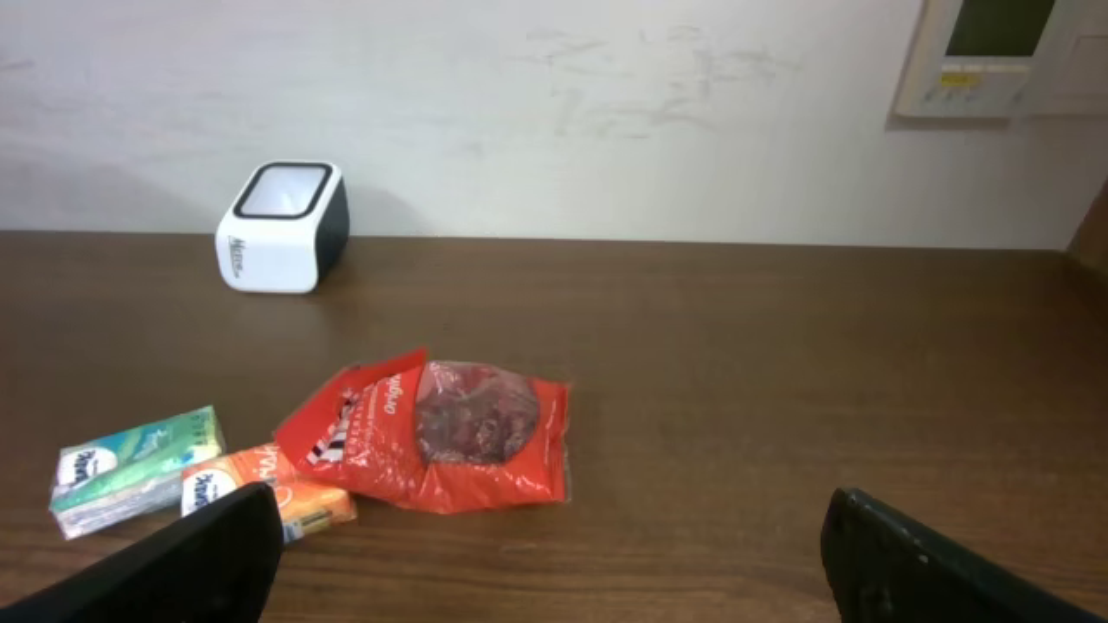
Based on the photo, is the red bag at (433,435) narrow enough to grip with fingers that open to 0.04 m? Return a boolean.
Answer: false
Does the packet at (317,504) have to move left or right to be centred horizontally in the picture?
Answer: right
